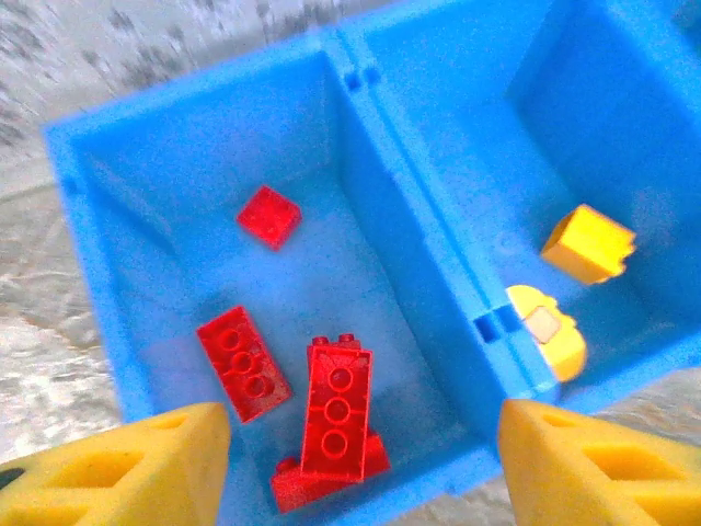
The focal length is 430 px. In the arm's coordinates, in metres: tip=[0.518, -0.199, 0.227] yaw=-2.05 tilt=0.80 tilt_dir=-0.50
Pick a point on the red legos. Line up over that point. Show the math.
Red legos: pixel (337, 409)
Going straight down, the gripper lands at: (356, 424)
Offset right in the image ≈ -0.010 m
Offset up in the image ≈ 0.007 m
Image right, in the arm's axes = (cos(yaw), sin(yaw)) = (cos(-2.05), sin(-2.05)) = (-0.461, -0.887)
Image up, in the arm's axes = (-sin(yaw), cos(yaw)) = (0.887, -0.461)
Move = offset right * image right + offset up * image up = -0.010 * (-0.461, -0.887) + 0.007 * (0.887, -0.461) = (0.011, 0.006) m
New position = tip + move = (0.518, -0.199) + (0.011, 0.006) = (0.529, -0.193) m
Length of the move = sqrt(0.011^2 + 0.006^2) = 0.013 m
Lined up to begin with (within 0.02 m)? 0.013 < 0.02, so yes
